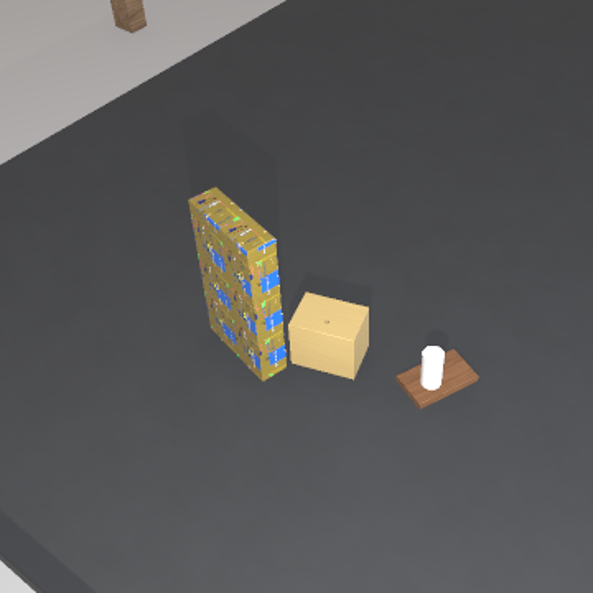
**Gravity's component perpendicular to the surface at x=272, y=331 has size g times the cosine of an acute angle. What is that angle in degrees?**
90 degrees.

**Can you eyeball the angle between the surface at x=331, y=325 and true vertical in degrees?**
89 degrees.

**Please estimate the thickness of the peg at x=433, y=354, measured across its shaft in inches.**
1 inch.

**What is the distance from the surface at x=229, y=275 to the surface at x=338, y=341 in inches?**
5 inches.

